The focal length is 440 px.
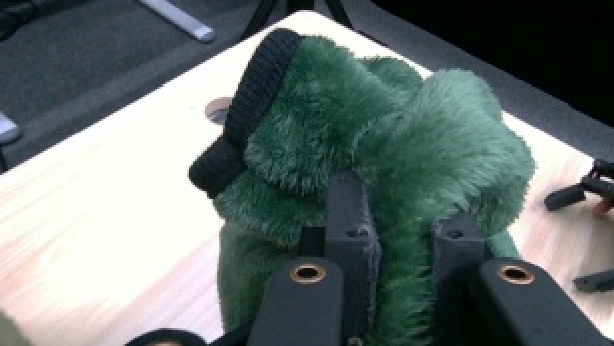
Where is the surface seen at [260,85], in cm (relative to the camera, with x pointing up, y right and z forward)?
(2.4, -1.3, 12.3)

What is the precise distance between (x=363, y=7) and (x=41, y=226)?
1760mm

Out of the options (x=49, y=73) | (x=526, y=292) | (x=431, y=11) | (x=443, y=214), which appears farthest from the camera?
(x=49, y=73)

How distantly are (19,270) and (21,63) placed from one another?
1429 mm

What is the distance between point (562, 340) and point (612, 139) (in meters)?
1.739

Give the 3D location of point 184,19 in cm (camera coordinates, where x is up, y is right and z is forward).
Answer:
(59.2, -46.7, 173.1)

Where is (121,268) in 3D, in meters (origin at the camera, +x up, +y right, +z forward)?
(-0.082, -0.157, 0.388)

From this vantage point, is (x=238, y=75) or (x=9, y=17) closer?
(x=238, y=75)

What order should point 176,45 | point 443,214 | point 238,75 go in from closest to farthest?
point 443,214
point 238,75
point 176,45

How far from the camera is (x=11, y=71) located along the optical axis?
1508mm

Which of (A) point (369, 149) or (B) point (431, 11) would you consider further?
(B) point (431, 11)

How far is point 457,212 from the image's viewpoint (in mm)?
86

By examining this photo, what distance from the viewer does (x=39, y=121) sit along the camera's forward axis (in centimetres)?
137.4

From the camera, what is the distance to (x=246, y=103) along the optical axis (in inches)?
4.94

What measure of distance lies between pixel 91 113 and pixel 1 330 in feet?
4.067

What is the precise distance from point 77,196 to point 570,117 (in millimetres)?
1603

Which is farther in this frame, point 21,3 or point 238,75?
point 21,3

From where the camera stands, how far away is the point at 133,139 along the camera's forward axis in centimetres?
48.3

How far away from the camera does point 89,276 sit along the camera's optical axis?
1.250 ft

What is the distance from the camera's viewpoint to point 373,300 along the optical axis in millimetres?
84

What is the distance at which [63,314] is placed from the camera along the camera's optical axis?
1.180 feet

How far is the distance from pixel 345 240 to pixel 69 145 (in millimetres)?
466

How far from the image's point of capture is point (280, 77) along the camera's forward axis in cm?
12.3
